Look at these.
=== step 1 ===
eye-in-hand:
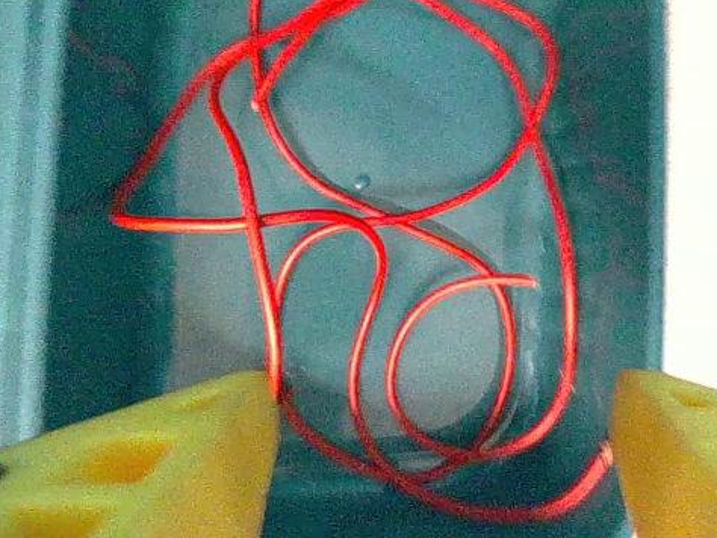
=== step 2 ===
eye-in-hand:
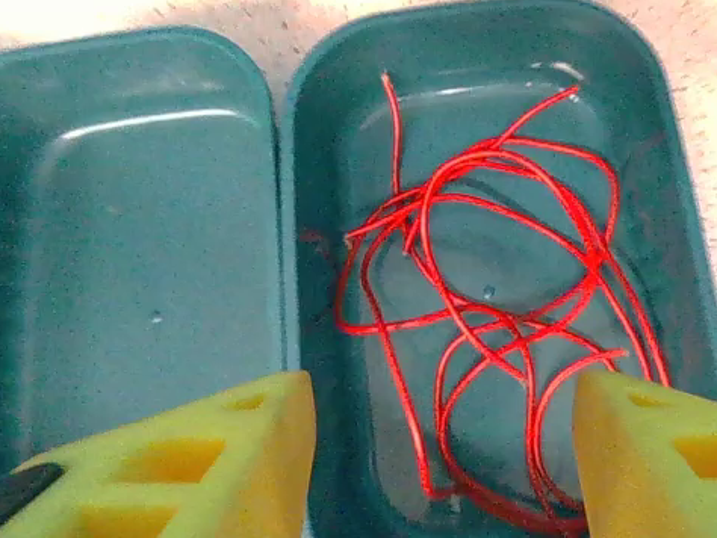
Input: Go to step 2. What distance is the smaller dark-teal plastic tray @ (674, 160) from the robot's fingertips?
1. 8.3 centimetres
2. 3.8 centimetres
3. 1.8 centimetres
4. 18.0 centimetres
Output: 4
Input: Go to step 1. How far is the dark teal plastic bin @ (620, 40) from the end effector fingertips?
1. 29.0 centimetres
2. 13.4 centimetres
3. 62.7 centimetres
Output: 2
